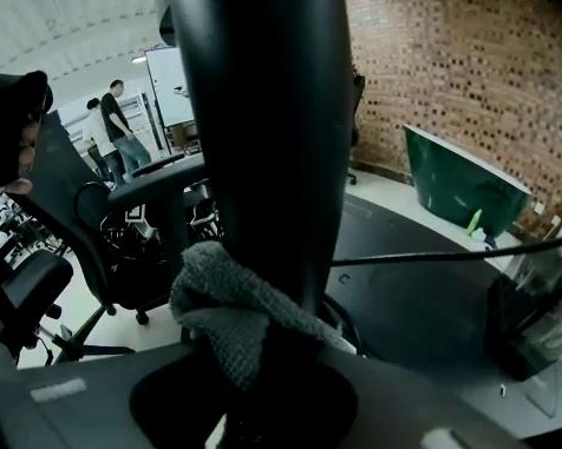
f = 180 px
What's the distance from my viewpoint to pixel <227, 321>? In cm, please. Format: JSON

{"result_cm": 7.2}

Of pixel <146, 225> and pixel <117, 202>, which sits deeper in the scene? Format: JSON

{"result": "pixel <146, 225>"}

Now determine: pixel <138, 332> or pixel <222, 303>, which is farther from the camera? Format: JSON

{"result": "pixel <138, 332>"}

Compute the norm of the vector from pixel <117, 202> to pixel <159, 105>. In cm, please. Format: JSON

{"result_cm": 204.3}

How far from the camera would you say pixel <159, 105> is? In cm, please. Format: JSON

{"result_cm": 144.6}

